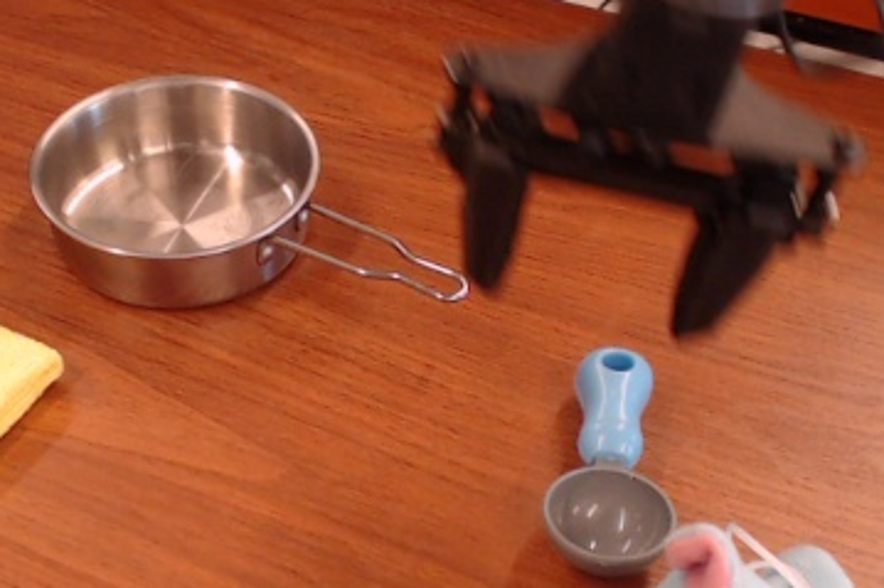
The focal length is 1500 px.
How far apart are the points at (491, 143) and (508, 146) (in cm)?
0.4
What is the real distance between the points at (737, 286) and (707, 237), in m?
0.018
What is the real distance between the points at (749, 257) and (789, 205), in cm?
1.6
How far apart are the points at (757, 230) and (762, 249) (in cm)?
0.7
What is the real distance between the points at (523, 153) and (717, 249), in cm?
5.4
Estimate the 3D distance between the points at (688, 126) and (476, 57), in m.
0.054
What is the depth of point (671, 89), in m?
0.346
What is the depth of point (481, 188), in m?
0.378
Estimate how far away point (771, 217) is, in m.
0.365
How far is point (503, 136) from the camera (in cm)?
37.1
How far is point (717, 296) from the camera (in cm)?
38.7
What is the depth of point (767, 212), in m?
0.365
